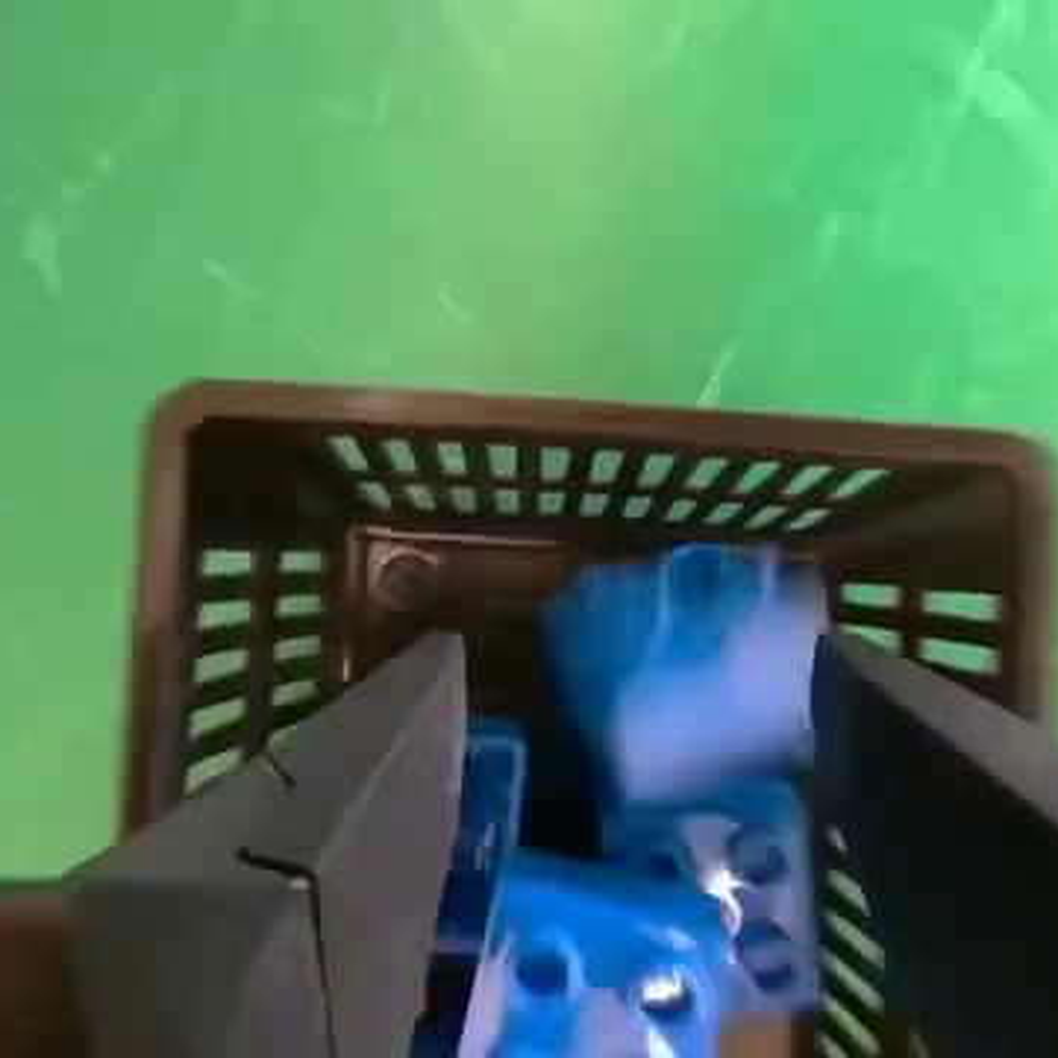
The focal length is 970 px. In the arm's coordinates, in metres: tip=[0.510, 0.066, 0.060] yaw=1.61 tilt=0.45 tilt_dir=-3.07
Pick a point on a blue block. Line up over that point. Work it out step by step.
Blue block: pixel (601, 983)
Where the gripper would land: (655, 680)
Gap right in the picture ≈ -0.007 m
Gap up in the picture ≈ -0.036 m
Picture right, in the arm's axes = (cos(yaw), sin(yaw)) = (cos(1.61), sin(1.61)) = (-0.039, 0.999)
Picture up, in the arm's axes = (-sin(yaw), cos(yaw)) = (-0.999, -0.039)
Move = gap right × picture right + gap up × picture up = -0.007 × (-0.039, 0.999) + (-0.036) × (-0.999, -0.039) = (0.036, -0.006) m
Goal = tip + move = (0.510, 0.066) + (0.036, -0.006) = (0.546, 0.060) m
Length of the move = √(0.036² + (-0.006)²) = 0.036 m
Already lined up (within 0.02 m)? 0.036 ≥ 0.02, so no
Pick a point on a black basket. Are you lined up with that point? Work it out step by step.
Black basket: pixel (365, 515)
Where the gripper would land: (655, 680)
Gap right in the picture ≈ -0.044 m
Gap up in the picture ≈ 0.025 m
Picture right, in the arm's axes = (cos(yaw), sin(yaw)) = (cos(1.61), sin(1.61)) = (-0.039, 0.999)
Picture up, in the arm's axes = (-sin(yaw), cos(yaw)) = (-0.999, -0.039)
Move = gap right × picture right + gap up × picture up = -0.044 × (-0.039, 0.999) + 0.025 × (-0.999, -0.039) = (-0.023, -0.045) m
Goal = tip + move = (0.510, 0.066) + (-0.023, -0.045) = (0.487, 0.021) m
Length of the move = √((-0.023)² + (-0.045)²) = 0.051 m
Lined up (within 0.02 m)? 0.051 ≥ 0.02, so no
